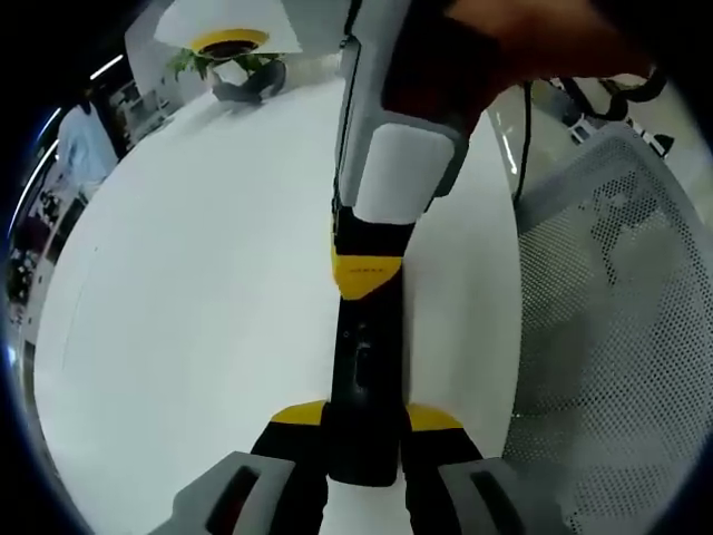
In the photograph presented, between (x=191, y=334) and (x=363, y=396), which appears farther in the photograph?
(x=191, y=334)

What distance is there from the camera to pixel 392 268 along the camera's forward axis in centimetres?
9.5

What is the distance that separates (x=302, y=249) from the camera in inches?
6.69

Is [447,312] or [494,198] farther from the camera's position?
[494,198]

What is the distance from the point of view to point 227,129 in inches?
11.41

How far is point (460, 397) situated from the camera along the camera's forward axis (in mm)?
122

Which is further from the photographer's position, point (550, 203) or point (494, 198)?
point (494, 198)

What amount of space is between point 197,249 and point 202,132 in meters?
0.35

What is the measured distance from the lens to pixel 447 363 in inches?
5.19

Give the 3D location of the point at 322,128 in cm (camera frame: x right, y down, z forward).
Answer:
(-6.0, -20.7, 25.7)

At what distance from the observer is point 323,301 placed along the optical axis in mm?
152

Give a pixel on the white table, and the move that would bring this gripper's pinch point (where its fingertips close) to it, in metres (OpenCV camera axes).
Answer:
(189,334), offset (-0.134, -0.013, 0.016)

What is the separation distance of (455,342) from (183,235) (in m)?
0.26

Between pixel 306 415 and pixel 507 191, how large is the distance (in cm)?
25.7

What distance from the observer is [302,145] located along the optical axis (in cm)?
23.8

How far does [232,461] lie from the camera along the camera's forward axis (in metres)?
0.05

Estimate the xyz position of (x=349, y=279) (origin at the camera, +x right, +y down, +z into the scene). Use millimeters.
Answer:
(-8, -3, 98)

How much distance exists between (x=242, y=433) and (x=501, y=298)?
198mm
